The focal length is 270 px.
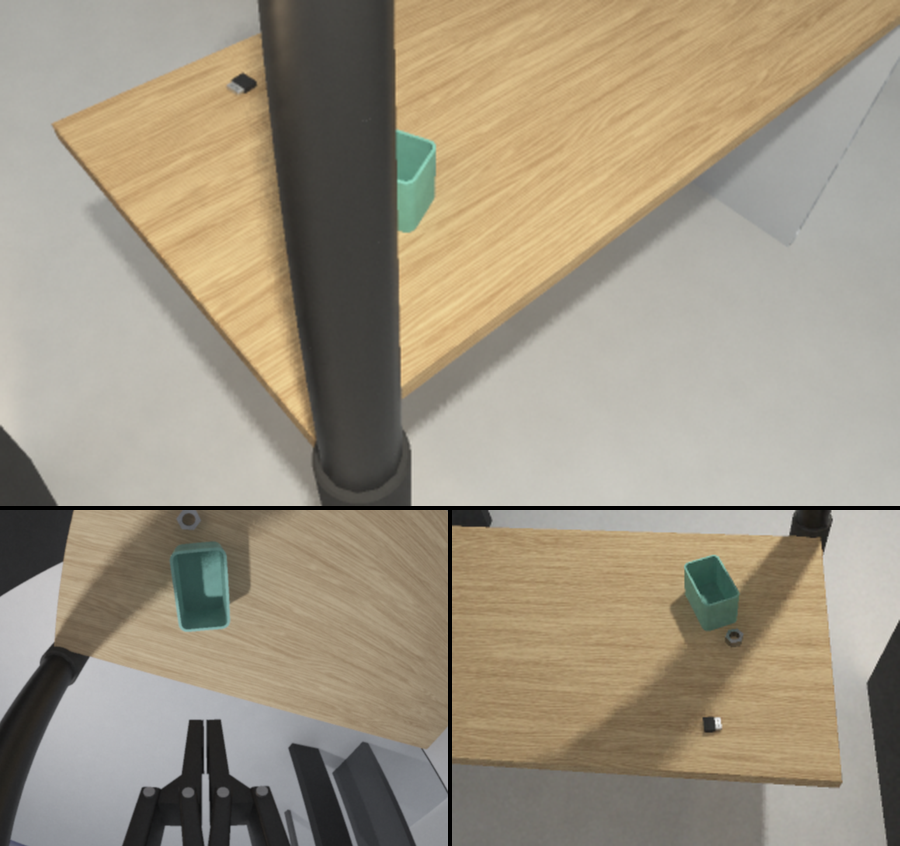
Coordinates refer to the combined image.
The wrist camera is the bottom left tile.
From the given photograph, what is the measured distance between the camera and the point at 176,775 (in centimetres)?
176.2

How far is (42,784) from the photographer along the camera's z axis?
1806 millimetres

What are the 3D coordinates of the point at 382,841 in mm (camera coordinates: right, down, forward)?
(982, 976, 1251)

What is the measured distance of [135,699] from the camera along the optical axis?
53.58 inches

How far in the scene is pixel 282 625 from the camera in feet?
1.619

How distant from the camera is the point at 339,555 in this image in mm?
420

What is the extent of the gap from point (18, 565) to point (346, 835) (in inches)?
71.43

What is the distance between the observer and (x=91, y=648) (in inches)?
19.06

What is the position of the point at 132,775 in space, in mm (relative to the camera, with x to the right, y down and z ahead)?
(-636, 685, 1745)

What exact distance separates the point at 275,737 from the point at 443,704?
1.054 meters

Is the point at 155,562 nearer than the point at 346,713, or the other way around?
the point at 155,562

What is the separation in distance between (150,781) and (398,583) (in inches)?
72.72

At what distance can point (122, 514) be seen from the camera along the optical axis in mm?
354

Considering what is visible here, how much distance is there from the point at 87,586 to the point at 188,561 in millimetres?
182

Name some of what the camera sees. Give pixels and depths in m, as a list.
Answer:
- nut [185, 525]: 0.364 m
- bin [200, 586]: 0.436 m

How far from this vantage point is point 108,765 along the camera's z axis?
166.8cm
